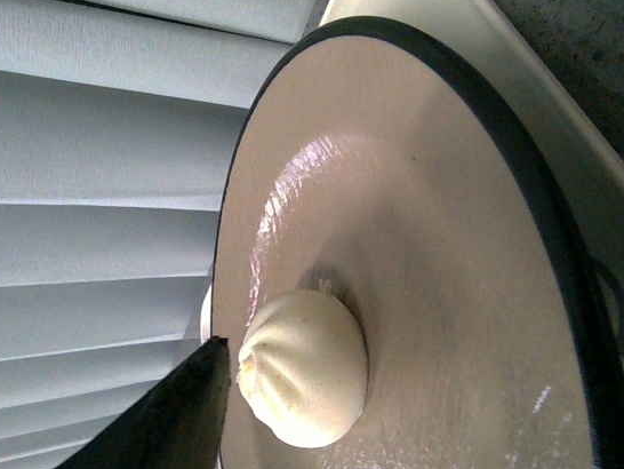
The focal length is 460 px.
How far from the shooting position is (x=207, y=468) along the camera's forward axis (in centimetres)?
8.7

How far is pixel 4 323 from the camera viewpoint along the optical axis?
48.8 cm

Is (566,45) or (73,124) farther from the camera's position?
(73,124)

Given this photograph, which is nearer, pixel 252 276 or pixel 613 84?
pixel 613 84

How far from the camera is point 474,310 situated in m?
0.104

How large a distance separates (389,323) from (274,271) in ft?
0.284

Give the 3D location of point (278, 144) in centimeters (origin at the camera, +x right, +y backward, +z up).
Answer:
(-1.4, -18.7, 3.6)

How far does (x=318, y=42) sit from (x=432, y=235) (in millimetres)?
67

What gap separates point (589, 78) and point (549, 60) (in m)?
0.014

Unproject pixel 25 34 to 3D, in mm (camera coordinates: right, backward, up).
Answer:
(-143, -236, 100)

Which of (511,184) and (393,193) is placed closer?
(511,184)

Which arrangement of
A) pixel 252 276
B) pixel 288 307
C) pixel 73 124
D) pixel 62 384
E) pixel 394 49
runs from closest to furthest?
1. pixel 394 49
2. pixel 288 307
3. pixel 252 276
4. pixel 73 124
5. pixel 62 384

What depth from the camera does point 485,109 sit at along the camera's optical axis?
0.075m

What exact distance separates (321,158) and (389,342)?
0.070 m

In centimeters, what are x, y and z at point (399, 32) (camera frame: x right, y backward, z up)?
(1.9, -10.0, 4.4)

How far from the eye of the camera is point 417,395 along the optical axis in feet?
0.426

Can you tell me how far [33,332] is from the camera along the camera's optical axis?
0.505 m

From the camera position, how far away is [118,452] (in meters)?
0.065

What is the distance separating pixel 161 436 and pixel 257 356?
8.5 centimetres

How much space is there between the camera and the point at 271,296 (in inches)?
8.73

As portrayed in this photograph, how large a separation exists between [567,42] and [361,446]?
0.140m

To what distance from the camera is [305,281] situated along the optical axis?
0.197m

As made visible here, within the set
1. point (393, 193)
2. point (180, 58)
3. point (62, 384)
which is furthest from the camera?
point (62, 384)
